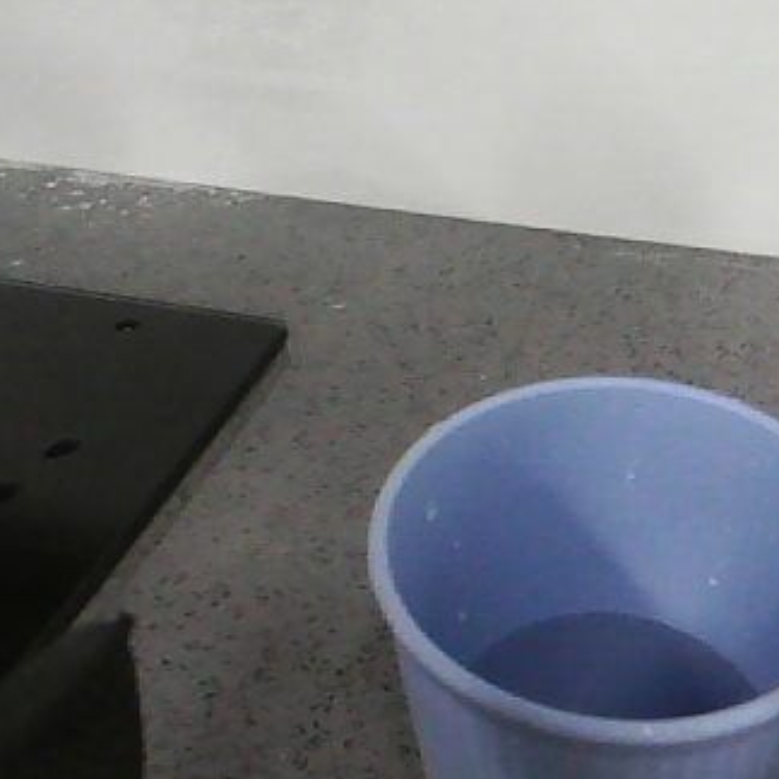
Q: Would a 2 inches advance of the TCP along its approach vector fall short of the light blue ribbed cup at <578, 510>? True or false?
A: true
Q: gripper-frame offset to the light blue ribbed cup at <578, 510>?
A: right: 0.3 inches, then down: 1.4 inches, then forward: 4.3 inches
